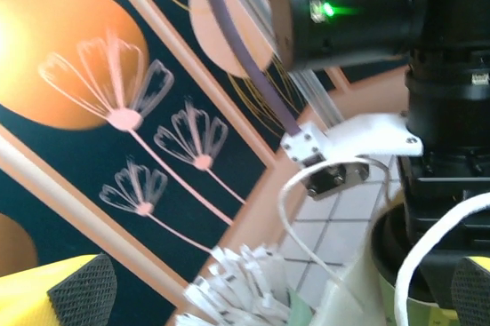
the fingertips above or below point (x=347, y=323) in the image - above
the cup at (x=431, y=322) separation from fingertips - 18.1 centimeters
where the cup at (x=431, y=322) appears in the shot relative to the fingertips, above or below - below
